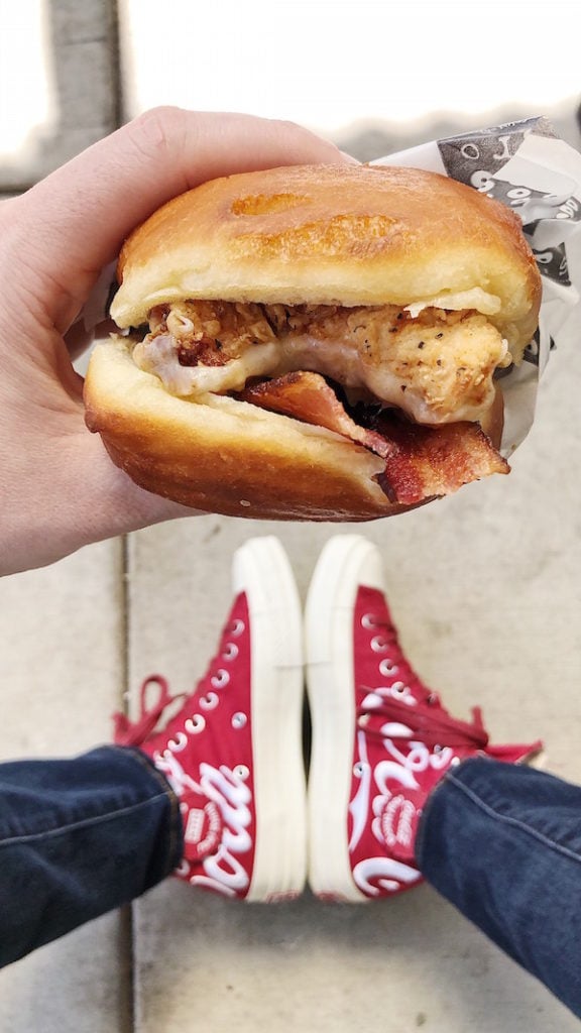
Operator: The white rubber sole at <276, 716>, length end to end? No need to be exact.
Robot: Roughly 26 centimetres.
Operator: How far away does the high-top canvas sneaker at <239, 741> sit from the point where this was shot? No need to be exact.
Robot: Maybe 86 centimetres.
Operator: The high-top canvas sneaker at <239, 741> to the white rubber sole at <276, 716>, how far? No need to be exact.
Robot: Just about 3 centimetres.
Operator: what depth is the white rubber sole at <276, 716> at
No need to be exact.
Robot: Roughly 86 centimetres from the viewpoint.
